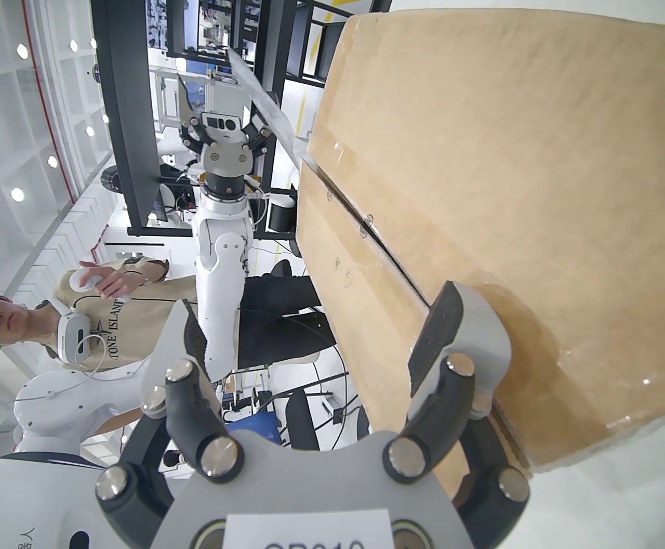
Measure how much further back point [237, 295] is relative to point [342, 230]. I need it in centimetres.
31.0
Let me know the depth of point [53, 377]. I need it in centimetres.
38.2
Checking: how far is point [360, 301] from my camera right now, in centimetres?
18.1
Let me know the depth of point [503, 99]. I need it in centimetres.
9.5
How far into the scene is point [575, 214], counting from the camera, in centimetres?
7.7
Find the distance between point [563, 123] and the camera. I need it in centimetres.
7.7
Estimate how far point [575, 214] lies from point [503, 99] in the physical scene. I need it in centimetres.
5.6
